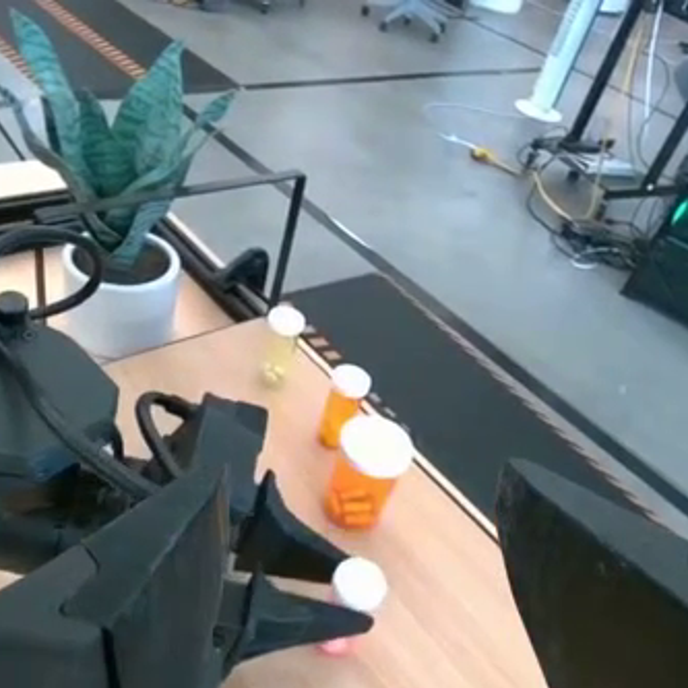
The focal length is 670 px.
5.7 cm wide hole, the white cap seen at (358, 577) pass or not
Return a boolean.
True
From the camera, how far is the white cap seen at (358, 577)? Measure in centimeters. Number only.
34.5
